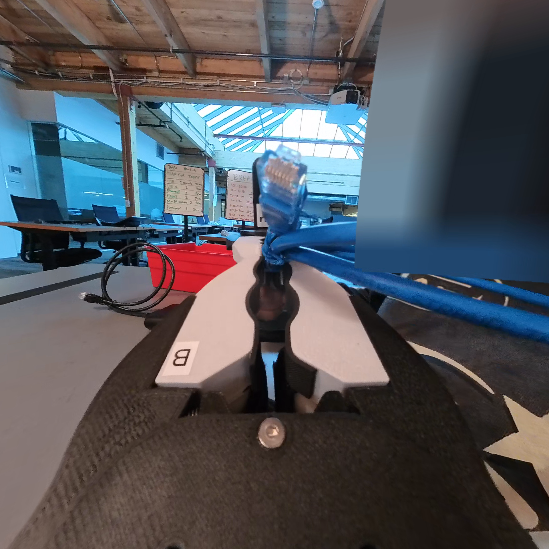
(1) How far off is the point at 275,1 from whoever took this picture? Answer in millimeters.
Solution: 2713 mm
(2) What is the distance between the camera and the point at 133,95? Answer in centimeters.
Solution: 394.4 cm
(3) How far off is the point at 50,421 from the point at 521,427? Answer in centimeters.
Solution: 33.1 cm
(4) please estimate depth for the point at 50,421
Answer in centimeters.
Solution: 19.0 cm
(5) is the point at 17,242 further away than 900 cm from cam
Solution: no
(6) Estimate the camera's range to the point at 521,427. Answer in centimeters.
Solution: 13.0 cm
